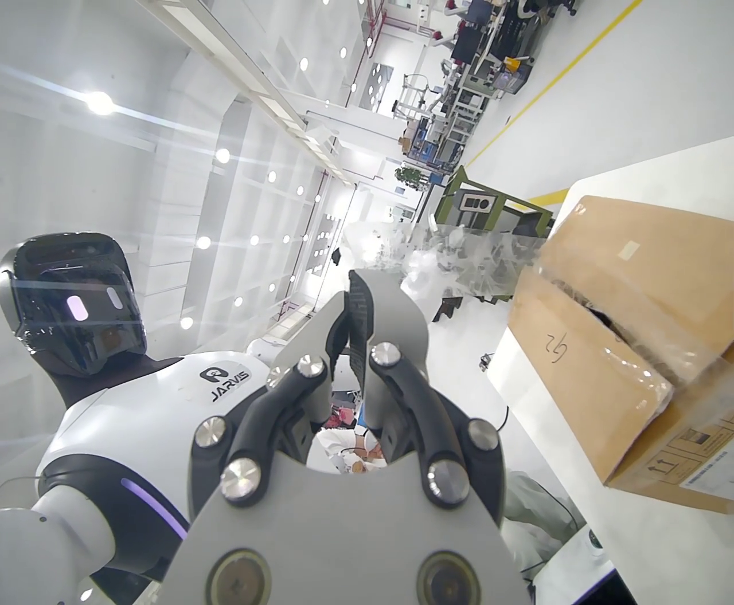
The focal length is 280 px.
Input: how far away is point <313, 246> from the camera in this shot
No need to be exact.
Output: approx. 731 centimeters
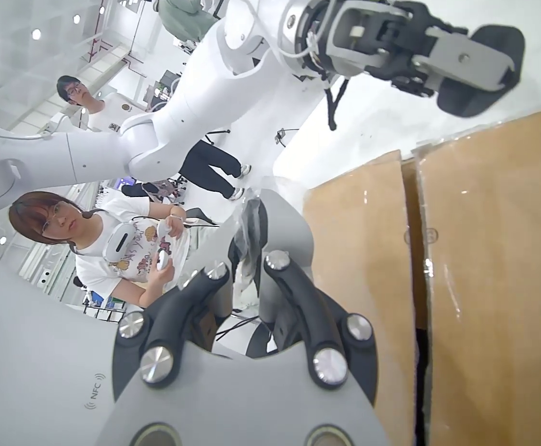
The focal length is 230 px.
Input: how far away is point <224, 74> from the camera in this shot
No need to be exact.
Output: approx. 27 centimeters
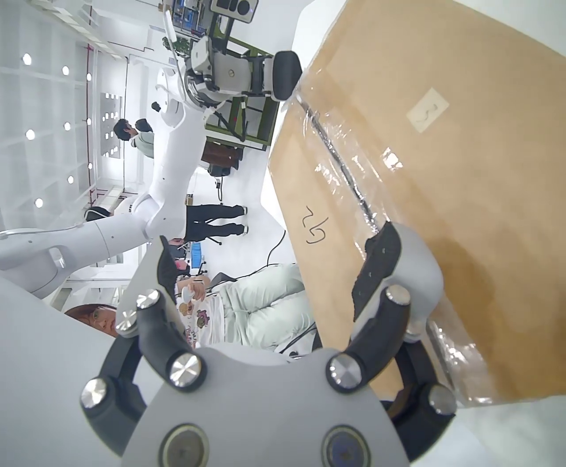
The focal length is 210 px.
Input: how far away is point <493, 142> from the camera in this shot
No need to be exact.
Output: approx. 9 centimeters
